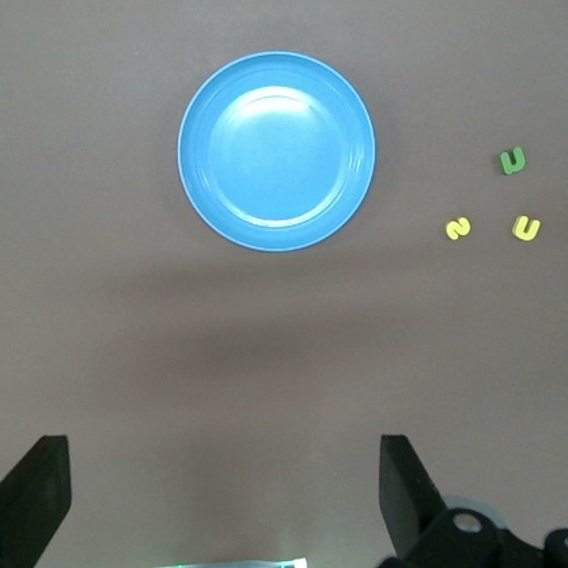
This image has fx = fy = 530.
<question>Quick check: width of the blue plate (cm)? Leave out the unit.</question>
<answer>19.6</answer>
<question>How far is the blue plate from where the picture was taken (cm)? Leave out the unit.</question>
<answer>54.2</answer>
